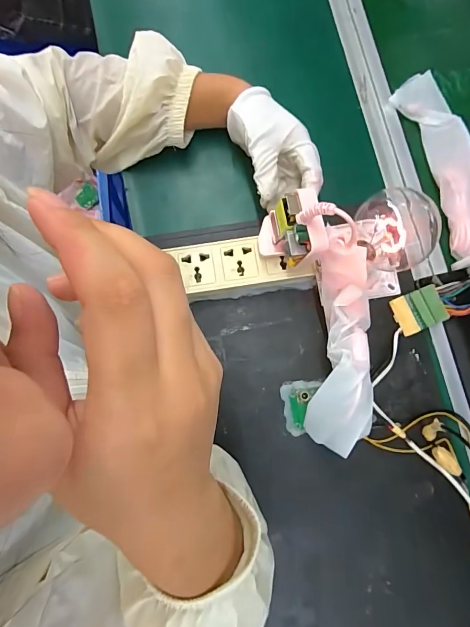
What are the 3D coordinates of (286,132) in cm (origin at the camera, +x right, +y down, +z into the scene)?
(5.2, -18.0, 36.4)

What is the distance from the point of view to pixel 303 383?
38.9 centimetres

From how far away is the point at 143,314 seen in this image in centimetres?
11.0

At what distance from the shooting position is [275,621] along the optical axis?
0.351m

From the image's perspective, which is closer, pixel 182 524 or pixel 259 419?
pixel 182 524

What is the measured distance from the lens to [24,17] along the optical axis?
29.53 inches

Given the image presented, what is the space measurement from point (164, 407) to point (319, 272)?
320 mm

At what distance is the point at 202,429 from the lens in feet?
0.467

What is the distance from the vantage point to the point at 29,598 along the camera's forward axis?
202mm

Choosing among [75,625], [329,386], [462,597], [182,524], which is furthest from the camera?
[462,597]

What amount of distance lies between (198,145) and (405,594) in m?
0.522

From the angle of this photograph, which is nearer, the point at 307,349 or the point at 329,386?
the point at 329,386

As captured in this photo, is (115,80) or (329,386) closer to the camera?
(329,386)

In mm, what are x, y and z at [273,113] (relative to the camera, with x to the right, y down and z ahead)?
(38, -201, 368)

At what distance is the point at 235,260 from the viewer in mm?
383

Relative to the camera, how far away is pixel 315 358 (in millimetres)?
396

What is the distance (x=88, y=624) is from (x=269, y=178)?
37.0cm

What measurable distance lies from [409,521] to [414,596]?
67mm

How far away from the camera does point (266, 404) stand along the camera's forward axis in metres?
0.390

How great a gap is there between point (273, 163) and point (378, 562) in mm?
409

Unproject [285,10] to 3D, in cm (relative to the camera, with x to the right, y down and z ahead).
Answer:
(6.3, -38.3, 46.4)

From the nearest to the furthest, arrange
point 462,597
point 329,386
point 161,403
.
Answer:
point 161,403, point 329,386, point 462,597

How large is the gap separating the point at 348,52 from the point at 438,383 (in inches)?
16.33
